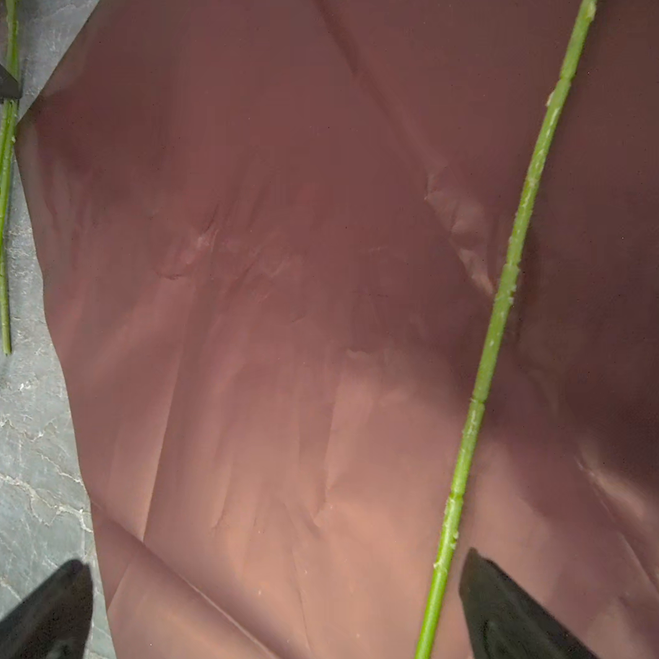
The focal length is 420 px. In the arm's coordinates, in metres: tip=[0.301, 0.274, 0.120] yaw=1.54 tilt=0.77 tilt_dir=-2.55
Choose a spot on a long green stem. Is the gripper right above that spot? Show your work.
Long green stem: pixel (506, 288)
Going straight down, the gripper lands at: (387, 496)
Gap right in the image ≈ 0.053 m
Gap up in the image ≈ 0.081 m
Image right, in the arm's axes = (cos(yaw), sin(yaw)) = (cos(1.54), sin(1.54)) = (0.031, 1.000)
Image up, in the arm's axes = (-sin(yaw), cos(yaw)) = (-1.000, 0.031)
Move = gap right * image right + gap up * image up = 0.053 * (0.031, 1.000) + 0.081 * (-1.000, 0.031) = (-0.079, 0.056) m
Goal = tip + move = (0.301, 0.274) + (-0.079, 0.056) = (0.222, 0.330) m
Length of the move = sqrt((-0.079)^2 + 0.056^2) = 0.097 m
Lined up (within 0.02 m)? 0.097 >= 0.02, so no
